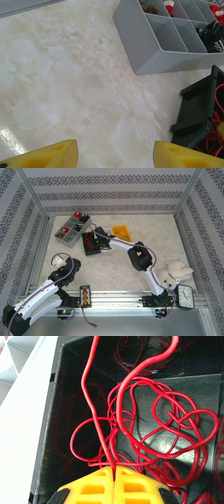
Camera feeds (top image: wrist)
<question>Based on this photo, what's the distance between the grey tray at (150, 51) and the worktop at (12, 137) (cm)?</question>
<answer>22.6</answer>
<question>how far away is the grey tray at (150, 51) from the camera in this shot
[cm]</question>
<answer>26.3</answer>
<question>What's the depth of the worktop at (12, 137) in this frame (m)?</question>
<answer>0.184</answer>
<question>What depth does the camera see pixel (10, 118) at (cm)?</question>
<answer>19.3</answer>
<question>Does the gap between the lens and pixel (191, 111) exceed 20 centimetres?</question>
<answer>Yep</answer>
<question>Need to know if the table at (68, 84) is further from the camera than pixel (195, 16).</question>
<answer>Nope</answer>
